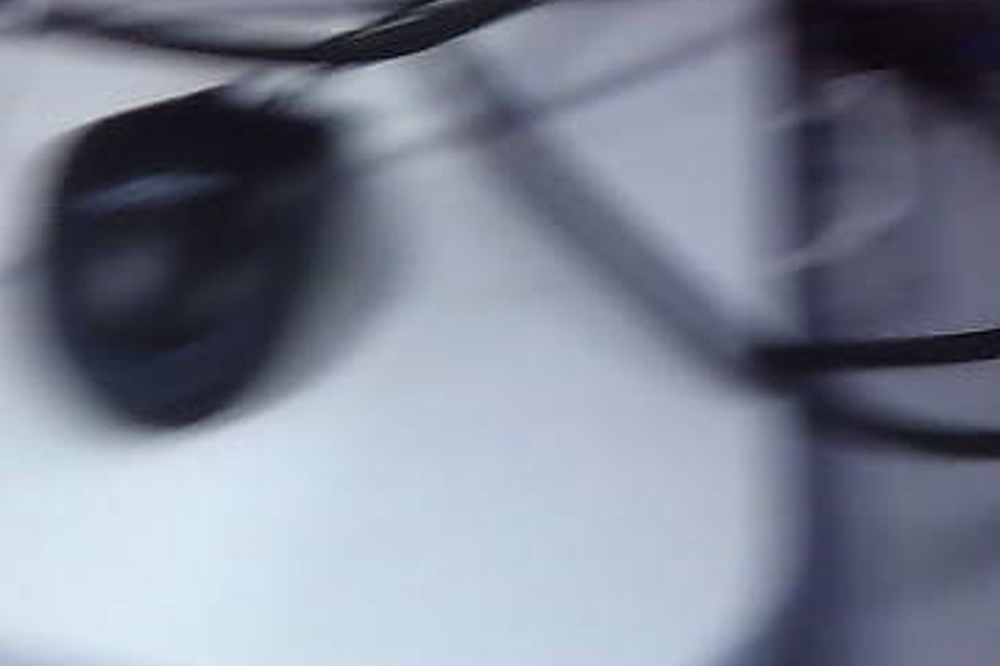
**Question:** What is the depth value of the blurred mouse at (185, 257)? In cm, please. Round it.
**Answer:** 23

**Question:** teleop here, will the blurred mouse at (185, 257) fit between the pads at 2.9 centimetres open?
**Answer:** nope

